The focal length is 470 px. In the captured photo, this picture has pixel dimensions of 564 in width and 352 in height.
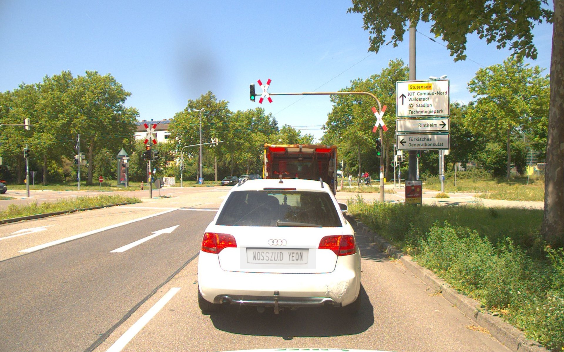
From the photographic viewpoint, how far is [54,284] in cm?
645

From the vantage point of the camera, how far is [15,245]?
396 inches

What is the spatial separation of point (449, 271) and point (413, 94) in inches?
504

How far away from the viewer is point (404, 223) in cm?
1059

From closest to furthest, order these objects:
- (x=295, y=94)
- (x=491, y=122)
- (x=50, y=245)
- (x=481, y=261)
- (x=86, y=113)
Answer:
(x=481, y=261) < (x=50, y=245) < (x=295, y=94) < (x=491, y=122) < (x=86, y=113)

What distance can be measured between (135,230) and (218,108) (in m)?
64.0

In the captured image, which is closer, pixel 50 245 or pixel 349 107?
pixel 50 245

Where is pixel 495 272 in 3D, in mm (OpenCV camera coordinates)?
(2328, 1064, 5294)

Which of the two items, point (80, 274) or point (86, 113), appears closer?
point (80, 274)

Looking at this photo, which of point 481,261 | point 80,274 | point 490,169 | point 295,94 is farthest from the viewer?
point 490,169

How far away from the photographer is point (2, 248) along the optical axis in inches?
382

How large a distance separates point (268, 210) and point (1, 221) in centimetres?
1133

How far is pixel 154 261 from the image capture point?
8228 mm

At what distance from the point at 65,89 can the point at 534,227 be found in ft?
233

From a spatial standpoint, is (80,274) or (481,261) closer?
(481,261)

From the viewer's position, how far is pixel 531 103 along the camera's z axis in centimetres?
4948

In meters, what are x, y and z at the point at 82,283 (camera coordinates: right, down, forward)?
(-2.84, 1.46, 6.59)

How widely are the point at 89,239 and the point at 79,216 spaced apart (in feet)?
22.0

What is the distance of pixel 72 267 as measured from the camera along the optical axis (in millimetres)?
7637

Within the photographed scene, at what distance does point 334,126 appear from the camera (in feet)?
230

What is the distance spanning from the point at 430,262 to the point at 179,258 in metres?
4.23

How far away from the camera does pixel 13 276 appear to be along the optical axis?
7031 mm

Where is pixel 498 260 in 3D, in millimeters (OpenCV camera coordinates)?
(2588, 1022, 5787)
